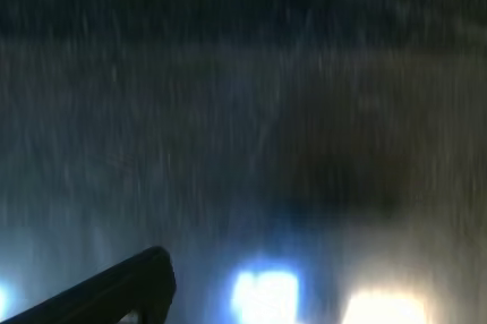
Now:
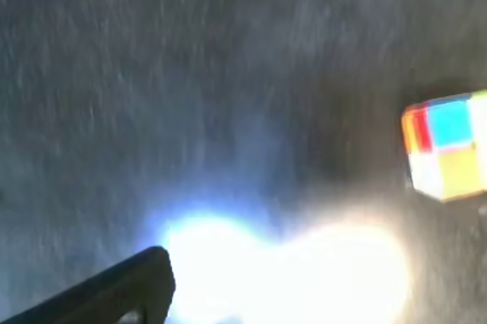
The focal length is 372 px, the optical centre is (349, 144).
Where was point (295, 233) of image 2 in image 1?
out of view
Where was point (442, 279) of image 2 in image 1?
out of view
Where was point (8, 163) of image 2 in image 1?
out of view
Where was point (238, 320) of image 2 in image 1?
out of view
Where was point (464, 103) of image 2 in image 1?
out of view
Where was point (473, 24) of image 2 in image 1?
out of view
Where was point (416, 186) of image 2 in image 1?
out of view
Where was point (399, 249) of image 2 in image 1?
out of view
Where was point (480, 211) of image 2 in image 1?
out of view
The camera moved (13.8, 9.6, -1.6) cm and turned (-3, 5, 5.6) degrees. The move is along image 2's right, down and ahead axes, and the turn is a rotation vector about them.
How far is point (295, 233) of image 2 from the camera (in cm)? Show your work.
Same point in image 1: out of view, so can't triangulate
Depth: about 23.9 cm
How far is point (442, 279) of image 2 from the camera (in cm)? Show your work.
Same point in image 1: out of view, so can't triangulate
Depth: about 24.9 cm
